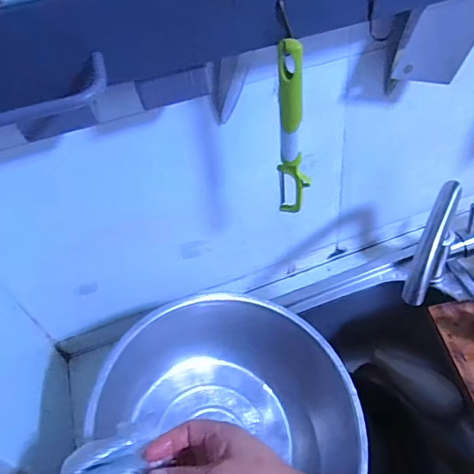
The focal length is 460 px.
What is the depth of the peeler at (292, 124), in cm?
41.9
